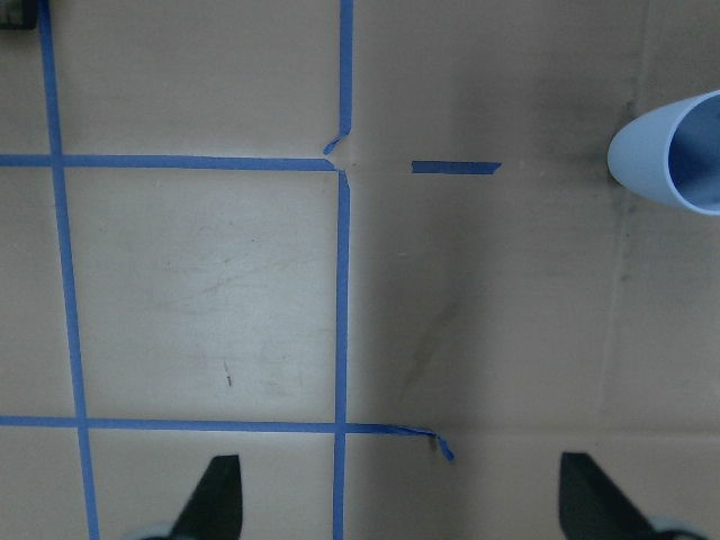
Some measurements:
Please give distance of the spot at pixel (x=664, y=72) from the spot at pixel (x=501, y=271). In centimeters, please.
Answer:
20.6 cm
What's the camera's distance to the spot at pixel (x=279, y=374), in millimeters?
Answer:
473 mm
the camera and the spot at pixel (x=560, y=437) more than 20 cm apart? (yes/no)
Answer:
yes
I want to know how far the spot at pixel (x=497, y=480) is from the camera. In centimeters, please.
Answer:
49.5 cm
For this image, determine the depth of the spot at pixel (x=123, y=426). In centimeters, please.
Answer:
48.5 cm
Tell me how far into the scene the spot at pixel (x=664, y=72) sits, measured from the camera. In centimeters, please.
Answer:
41.8 cm
